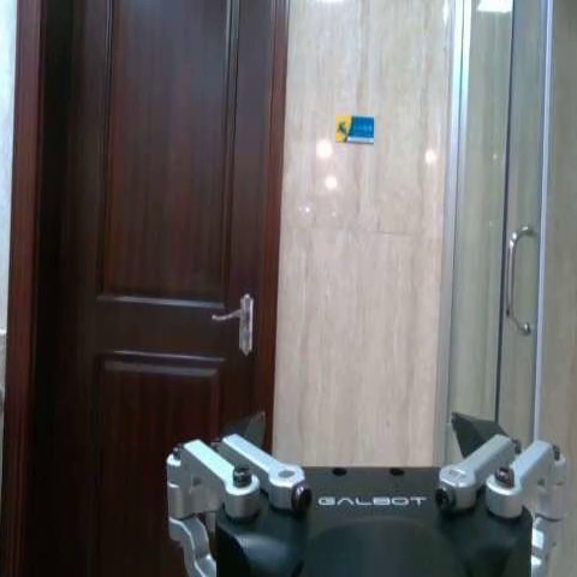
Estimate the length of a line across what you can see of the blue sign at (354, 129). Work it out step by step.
Real size ≈ 12.3 cm
Opposite edges: (335, 129), (374, 129)
Size in pixels = 374 − 335 = 39 px
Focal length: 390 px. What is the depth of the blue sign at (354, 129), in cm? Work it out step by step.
Depth = focal length × real size ÷ size in pixels = 390 × 12.3 ÷ 39 = 123.0 cm
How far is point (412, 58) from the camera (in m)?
1.259
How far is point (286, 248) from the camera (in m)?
1.226
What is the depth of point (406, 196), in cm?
125.7
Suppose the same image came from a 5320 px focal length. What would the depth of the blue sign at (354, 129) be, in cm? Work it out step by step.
Depth = focal length × real size ÷ size in pixels = 5320 × 12.3 ÷ 39 = 1677.8 cm
